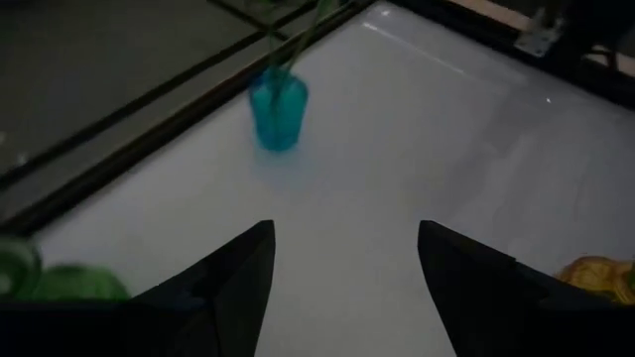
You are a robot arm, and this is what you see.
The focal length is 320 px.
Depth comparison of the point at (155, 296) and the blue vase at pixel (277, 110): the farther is the blue vase at pixel (277, 110).
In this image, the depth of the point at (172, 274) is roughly 319 millimetres.
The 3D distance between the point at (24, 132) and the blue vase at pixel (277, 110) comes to 1707 millimetres.
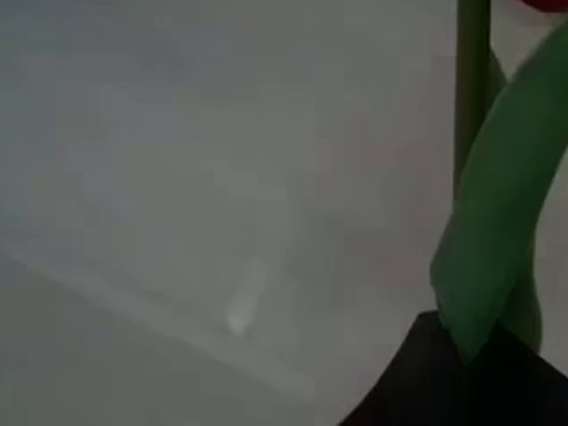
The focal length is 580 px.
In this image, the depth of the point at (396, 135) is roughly 189 millimetres.
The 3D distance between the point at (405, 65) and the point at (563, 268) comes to 83 millimetres.
